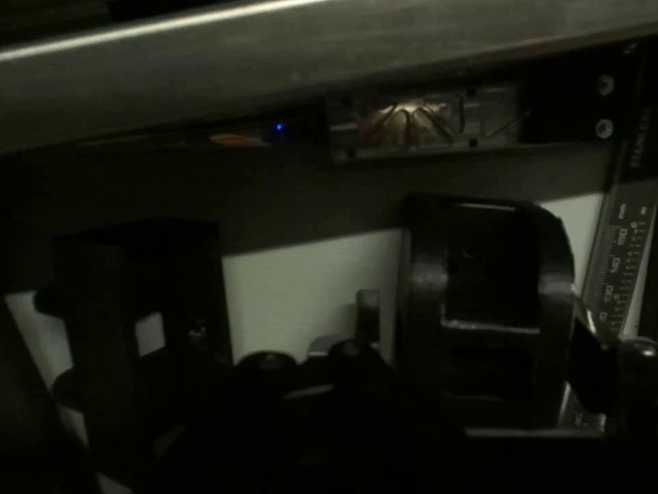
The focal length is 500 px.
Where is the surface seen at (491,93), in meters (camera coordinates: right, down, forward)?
(0.050, -0.047, 0.150)

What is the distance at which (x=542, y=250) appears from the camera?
13.8cm

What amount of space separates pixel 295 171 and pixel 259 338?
6.2 cm

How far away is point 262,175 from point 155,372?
7.7 cm

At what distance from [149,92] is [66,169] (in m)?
0.093

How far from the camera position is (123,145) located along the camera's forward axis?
0.164 m

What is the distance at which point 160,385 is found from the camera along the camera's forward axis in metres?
0.179

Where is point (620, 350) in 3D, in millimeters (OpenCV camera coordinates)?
(72, 26, 118)

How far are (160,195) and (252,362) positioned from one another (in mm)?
82

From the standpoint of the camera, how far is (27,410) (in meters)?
0.179

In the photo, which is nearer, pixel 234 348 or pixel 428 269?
pixel 428 269

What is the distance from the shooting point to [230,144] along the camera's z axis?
0.162 meters

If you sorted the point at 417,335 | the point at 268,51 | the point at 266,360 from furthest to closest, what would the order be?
1. the point at 417,335
2. the point at 266,360
3. the point at 268,51

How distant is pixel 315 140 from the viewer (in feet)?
0.521

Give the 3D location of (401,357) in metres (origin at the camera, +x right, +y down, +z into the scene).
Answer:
(0.021, 0.033, 0.146)

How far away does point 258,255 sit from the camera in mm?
178

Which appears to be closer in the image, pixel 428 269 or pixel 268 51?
pixel 268 51

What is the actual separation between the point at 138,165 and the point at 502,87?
0.390 ft

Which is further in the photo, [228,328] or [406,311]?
[228,328]

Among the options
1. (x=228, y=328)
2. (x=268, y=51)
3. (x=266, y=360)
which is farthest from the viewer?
(x=228, y=328)

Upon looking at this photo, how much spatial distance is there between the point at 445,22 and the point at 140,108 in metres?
0.059

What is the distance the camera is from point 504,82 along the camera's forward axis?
0.149 metres

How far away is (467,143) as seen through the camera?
6.03 inches
